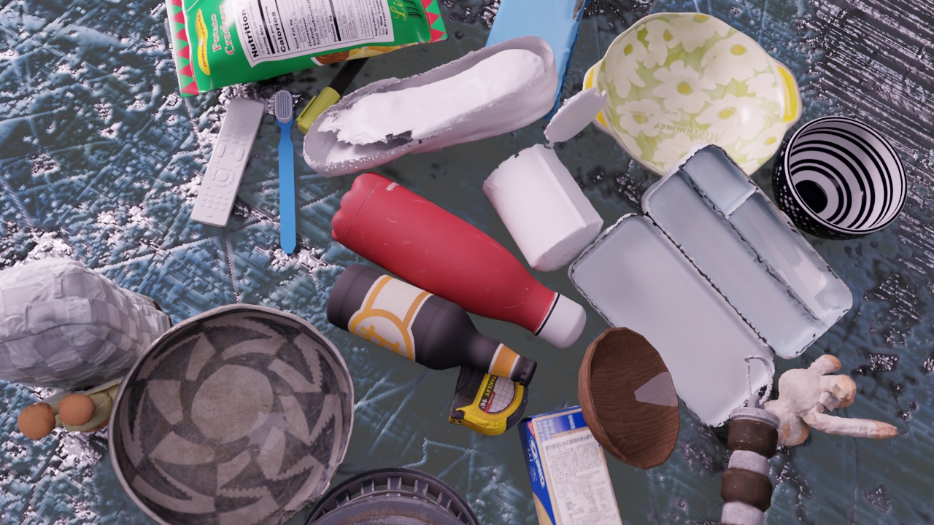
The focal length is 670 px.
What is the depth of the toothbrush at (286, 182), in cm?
64.1
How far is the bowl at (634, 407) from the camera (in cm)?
56.0
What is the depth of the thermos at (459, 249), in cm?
59.9
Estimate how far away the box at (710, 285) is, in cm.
60.9
